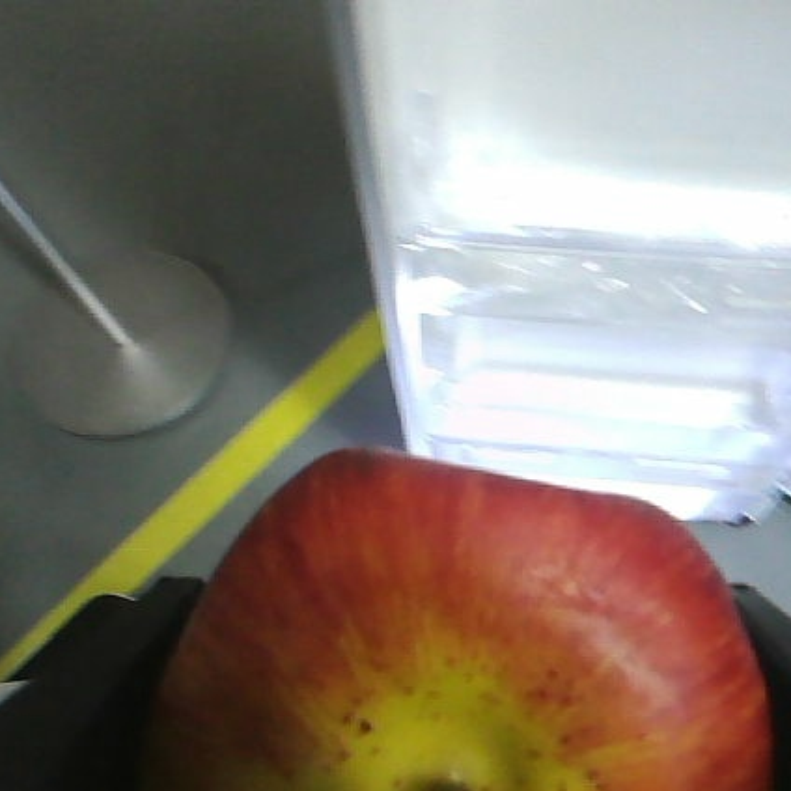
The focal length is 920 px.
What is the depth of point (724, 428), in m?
0.736
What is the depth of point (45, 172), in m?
1.432
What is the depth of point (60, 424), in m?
1.228
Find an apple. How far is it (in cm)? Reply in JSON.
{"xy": [448, 679], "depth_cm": 8.7}
